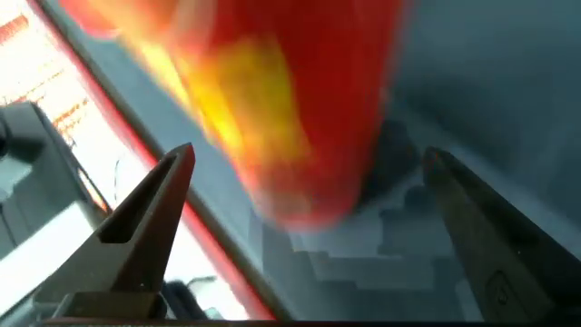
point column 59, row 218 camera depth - 30.9cm
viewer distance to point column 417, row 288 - 14.4cm
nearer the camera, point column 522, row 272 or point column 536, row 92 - point column 522, row 272
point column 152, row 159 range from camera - 19.9cm
